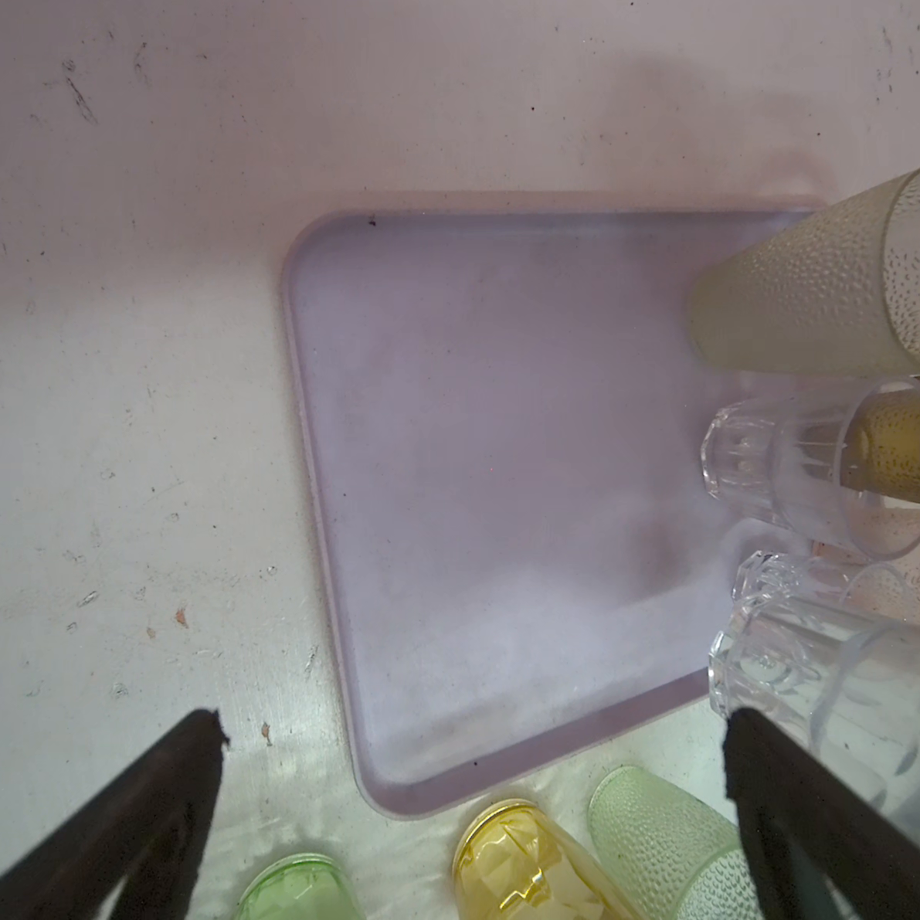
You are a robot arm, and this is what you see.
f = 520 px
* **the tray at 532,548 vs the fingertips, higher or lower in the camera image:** higher
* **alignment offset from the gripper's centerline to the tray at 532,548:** right 3.4 cm, then down 8.2 cm
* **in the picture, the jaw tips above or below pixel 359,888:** above
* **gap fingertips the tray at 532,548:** 18.7 cm
